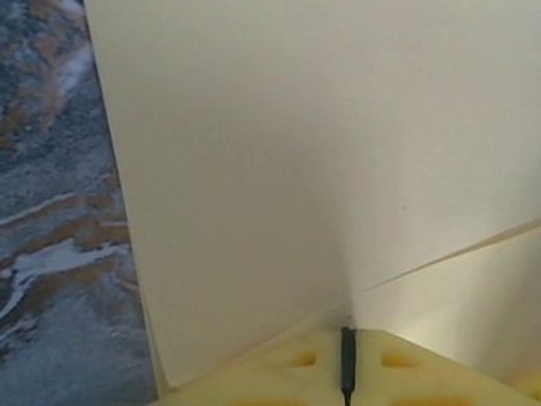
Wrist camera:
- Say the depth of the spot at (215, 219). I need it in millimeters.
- Maybe 76 mm.
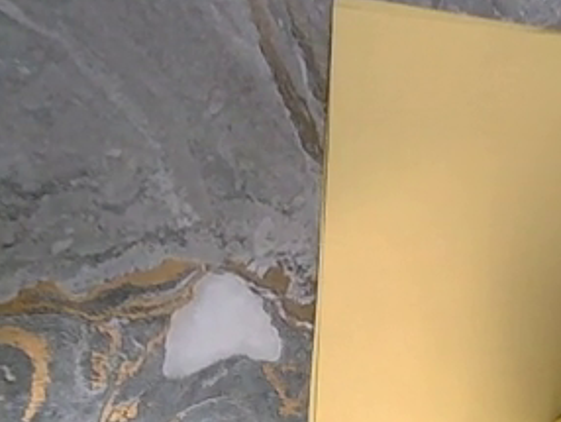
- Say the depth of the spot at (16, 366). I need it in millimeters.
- Maybe 119 mm.
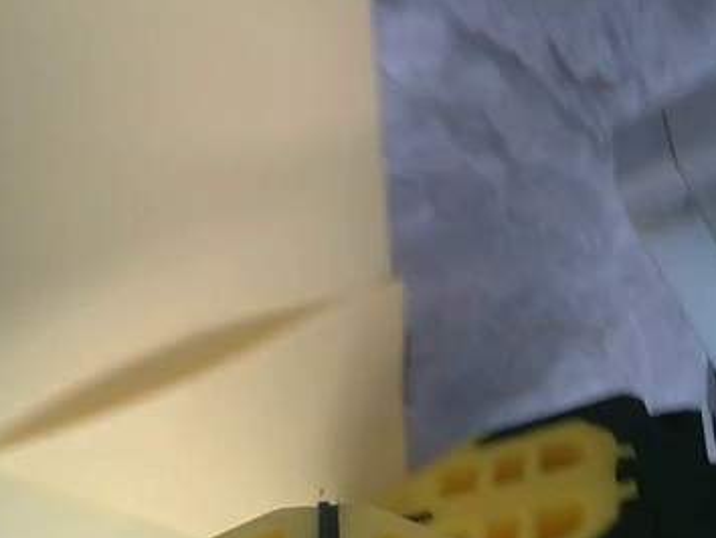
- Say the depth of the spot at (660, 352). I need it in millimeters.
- Maybe 294 mm.
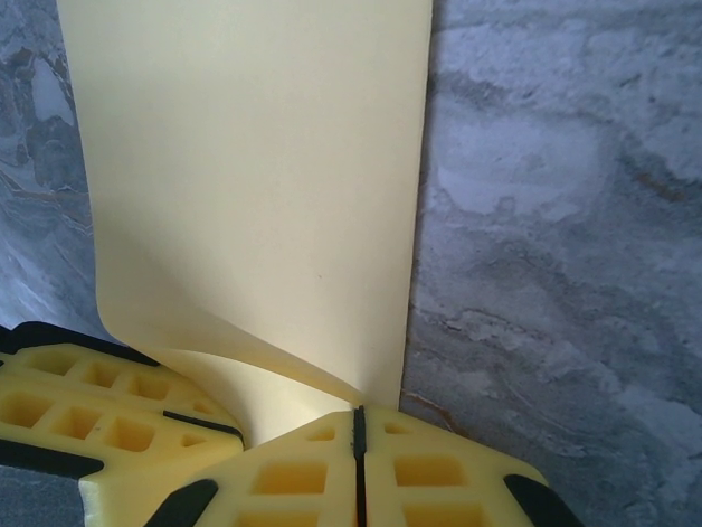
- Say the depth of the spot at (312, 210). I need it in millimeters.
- Maybe 85 mm.
